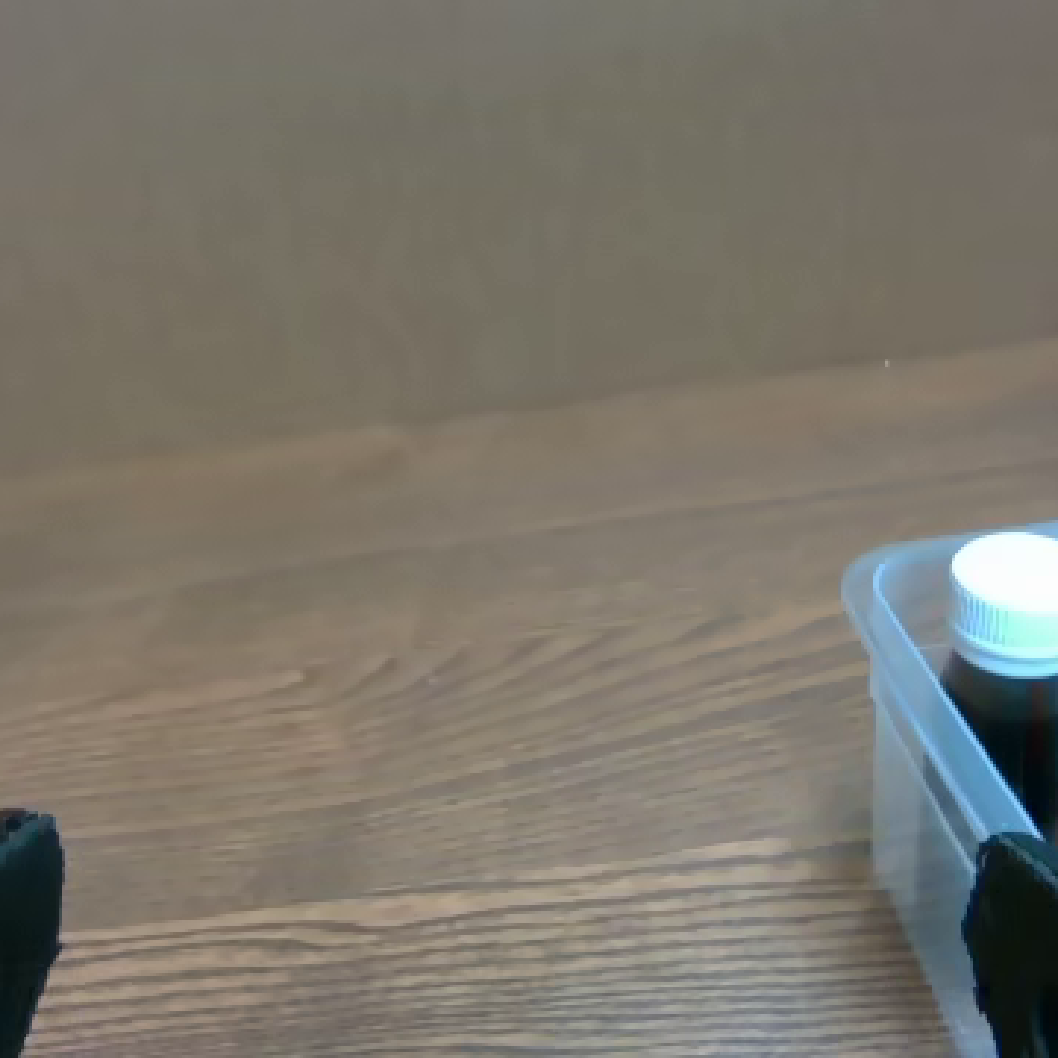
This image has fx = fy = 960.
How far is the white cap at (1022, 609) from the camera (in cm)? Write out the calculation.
True size ≈ 3.3 cm
Edge pixels: (1022, 533), (1022, 677)
Apparent size = 677 - 533 = 144 px
Distance from the camera = focal length × true size / apparent size = 960 × 3.3 / 144 = 22.0 cm
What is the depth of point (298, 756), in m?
0.359
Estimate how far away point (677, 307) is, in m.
0.590
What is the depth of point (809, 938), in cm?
26.8
